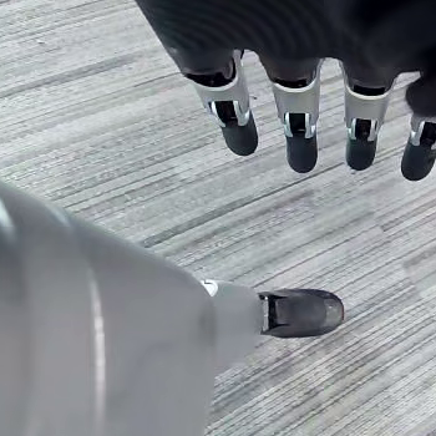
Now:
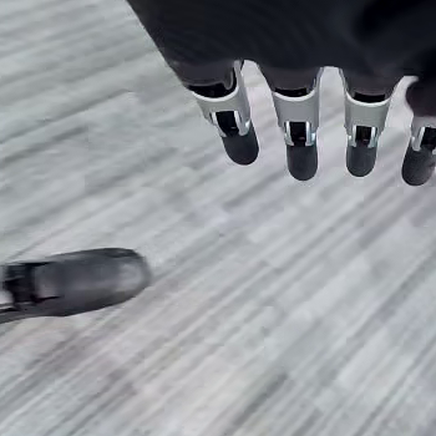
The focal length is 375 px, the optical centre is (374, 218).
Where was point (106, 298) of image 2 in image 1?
[315, 330]
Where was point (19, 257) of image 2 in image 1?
[260, 286]
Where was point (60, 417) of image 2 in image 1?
[269, 420]
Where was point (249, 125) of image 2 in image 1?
on the gripper
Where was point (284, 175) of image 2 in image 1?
out of view
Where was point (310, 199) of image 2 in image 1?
out of view
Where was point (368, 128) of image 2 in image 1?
on the gripper
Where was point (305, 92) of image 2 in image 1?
on the gripper
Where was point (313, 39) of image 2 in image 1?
on the gripper
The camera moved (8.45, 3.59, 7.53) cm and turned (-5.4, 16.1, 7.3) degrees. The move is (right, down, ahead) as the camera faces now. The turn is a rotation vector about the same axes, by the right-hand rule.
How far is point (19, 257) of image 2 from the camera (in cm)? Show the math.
In image 1: (260, 286)
Lens distortion: small
Corrected for the turn = (260, 286) rotated by (5.4, -16.1, -7.3) degrees = (143, 279)
Shift in x = 143 - 19 = 124 px
Pixels from centre = 143 - 374 = -231 px
Depth = (focal length × move right - pixels from centre × move ahead) / shift = (375 × 8.45 - (-231) × 7.53) / 124 = (3168.75 - (-1739.43)) / 124 = 4908.18 / 124 = 39.6 cm
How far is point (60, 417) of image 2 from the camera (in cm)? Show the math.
In image 1: (269, 420)
Lens distortion: small
Corrected for the turn = (269, 420) rotated by (5.4, -16.1, -7.3) degrees = (179, 416)
Shift in x = 179 - 60 = 119 px
Pixels from centre = 179 - 374 = -195 px
Depth = (focal length × move right - pixels from centre × move ahead) / shift = (375 × 8.45 - (-195) × 7.53) / 119 = (3168.75 - (-1468.35)) / 119 = 4637.1 / 119 = 39.0 cm
